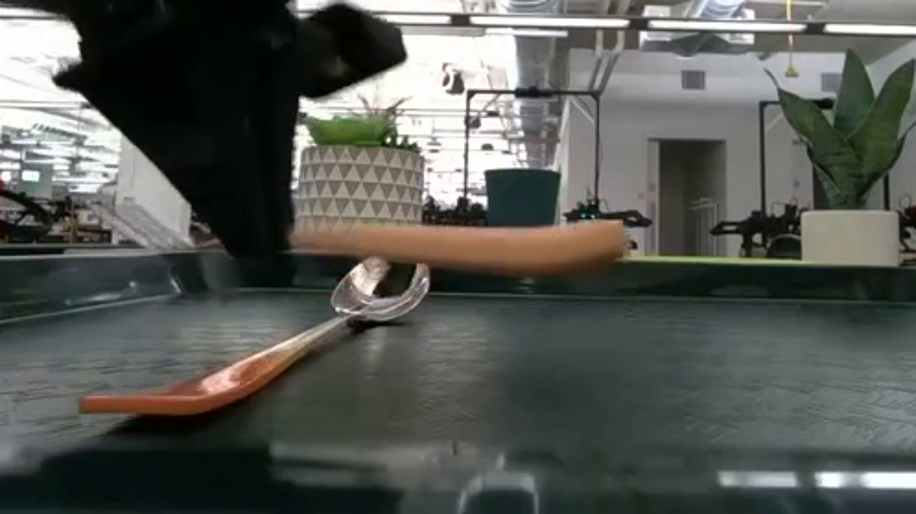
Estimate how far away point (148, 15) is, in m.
0.167
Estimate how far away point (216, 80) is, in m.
0.186
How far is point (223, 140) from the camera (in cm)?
18.8
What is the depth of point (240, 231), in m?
0.197
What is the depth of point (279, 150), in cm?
21.0
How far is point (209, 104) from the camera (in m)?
0.184
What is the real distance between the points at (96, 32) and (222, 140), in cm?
4.5
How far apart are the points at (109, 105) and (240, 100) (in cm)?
4.0
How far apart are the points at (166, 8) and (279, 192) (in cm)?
6.7
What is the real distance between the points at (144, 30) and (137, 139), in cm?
4.3
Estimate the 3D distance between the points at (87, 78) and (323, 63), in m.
0.074
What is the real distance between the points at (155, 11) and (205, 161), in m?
0.048
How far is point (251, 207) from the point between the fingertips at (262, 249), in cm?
1.7
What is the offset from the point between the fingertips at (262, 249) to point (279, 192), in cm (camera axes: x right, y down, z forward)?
0.4, -1.9, 0.4
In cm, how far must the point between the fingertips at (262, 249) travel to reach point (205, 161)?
3.4
